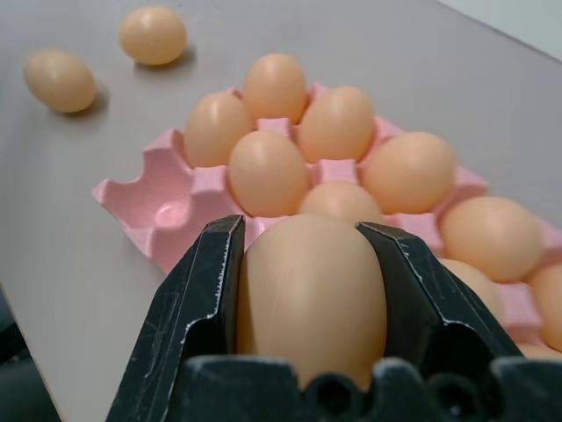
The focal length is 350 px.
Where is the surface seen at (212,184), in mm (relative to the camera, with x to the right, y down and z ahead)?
(-32, -13, 170)

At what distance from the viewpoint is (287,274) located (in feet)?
0.246

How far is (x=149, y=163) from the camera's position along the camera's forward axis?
192 millimetres

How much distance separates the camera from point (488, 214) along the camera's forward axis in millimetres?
144

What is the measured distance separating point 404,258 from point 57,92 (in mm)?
240

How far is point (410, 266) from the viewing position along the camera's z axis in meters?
0.070

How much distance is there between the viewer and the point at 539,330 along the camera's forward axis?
13.2 centimetres

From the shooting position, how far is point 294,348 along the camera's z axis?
6.9 centimetres

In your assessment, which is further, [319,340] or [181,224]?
[181,224]

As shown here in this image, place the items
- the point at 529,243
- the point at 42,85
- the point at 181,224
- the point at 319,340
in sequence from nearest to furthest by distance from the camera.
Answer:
the point at 319,340 < the point at 529,243 < the point at 181,224 < the point at 42,85

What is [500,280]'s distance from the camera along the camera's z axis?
141 mm

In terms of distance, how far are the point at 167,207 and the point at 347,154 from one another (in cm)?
10.4

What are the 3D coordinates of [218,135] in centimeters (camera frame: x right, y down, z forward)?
(-3.0, -3.8, 17.8)

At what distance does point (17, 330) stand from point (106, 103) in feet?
0.516

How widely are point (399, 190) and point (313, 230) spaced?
0.091 m

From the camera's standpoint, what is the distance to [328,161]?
0.176 metres

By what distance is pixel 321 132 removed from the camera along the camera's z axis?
0.579 ft

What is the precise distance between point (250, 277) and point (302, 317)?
16mm

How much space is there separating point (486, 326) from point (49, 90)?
261 millimetres

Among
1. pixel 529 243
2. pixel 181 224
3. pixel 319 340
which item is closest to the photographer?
pixel 319 340

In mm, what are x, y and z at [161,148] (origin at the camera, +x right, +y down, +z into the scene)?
(-63, -34, 189)

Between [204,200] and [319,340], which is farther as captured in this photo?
[204,200]

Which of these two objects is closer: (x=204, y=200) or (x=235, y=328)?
(x=235, y=328)
